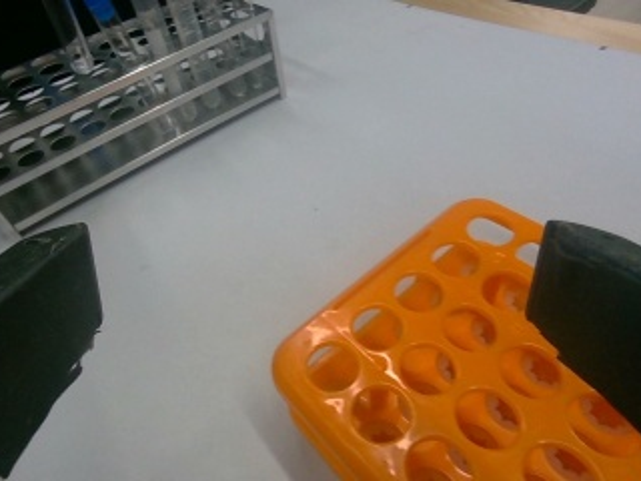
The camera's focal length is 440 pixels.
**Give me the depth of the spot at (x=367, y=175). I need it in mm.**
295 mm

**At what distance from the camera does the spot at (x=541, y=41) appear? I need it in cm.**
39.3 cm

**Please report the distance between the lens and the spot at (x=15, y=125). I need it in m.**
0.251 m

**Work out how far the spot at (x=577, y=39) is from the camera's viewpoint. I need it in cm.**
42.9 cm

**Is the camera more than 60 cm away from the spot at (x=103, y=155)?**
no

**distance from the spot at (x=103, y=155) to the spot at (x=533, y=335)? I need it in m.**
0.296 m

